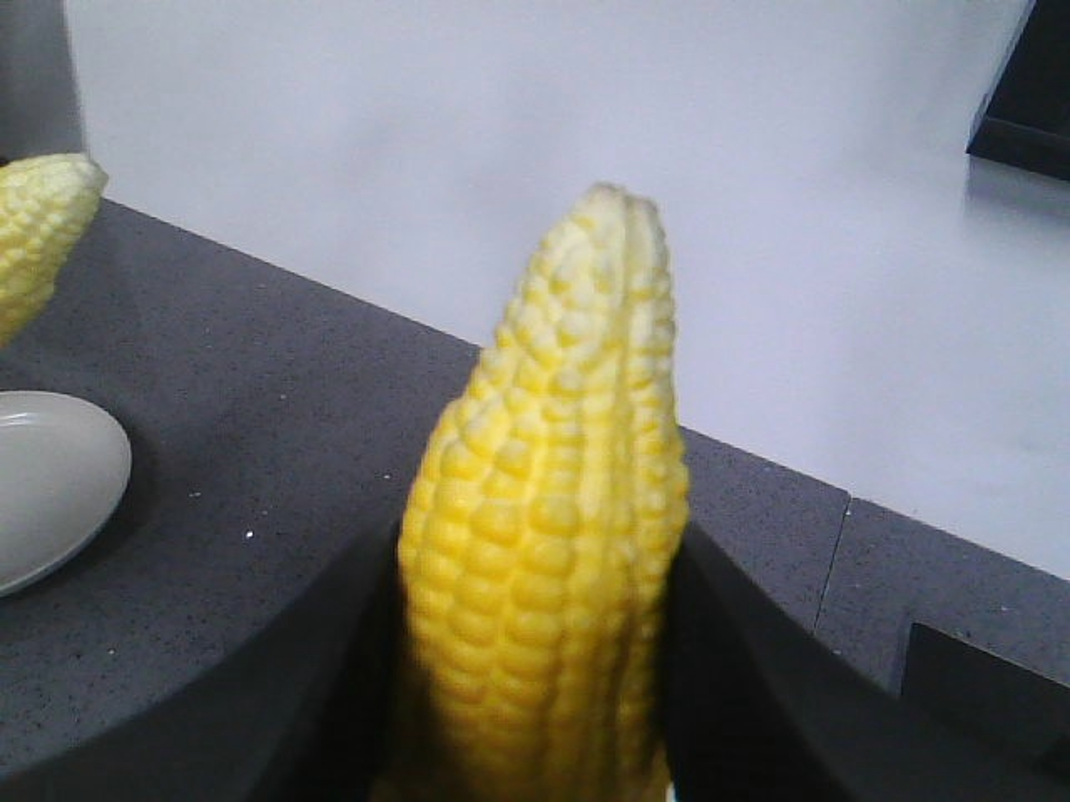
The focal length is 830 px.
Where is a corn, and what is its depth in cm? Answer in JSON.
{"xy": [547, 508], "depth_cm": 9.1}
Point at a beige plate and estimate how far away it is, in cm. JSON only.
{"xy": [64, 450], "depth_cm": 62.5}
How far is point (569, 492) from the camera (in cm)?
9.2
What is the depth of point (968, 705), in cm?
54.1
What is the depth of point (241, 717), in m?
0.069
